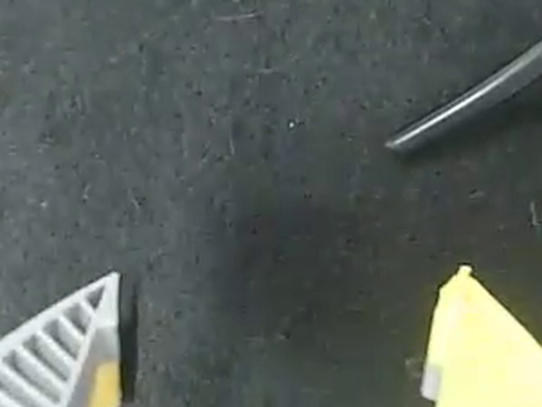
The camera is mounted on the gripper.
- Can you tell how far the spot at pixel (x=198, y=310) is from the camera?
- Around 0.152m.
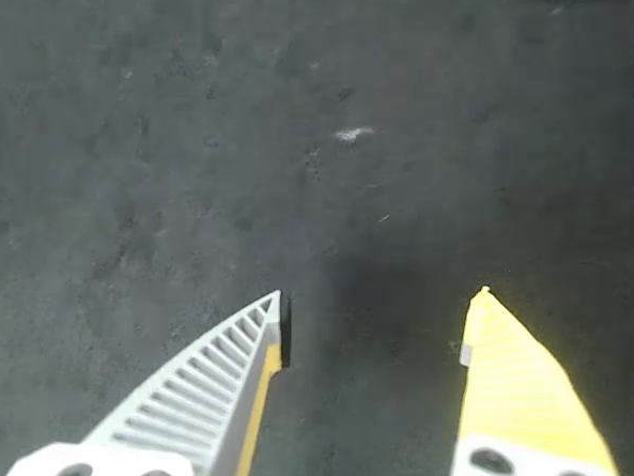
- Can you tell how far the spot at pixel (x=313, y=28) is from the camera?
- Around 0.143m.
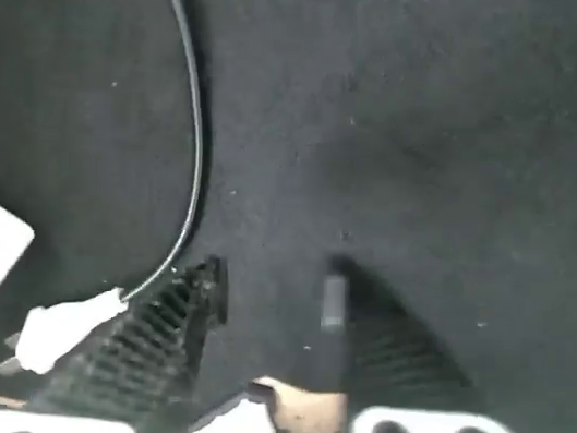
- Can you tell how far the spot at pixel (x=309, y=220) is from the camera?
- Around 0.164m.
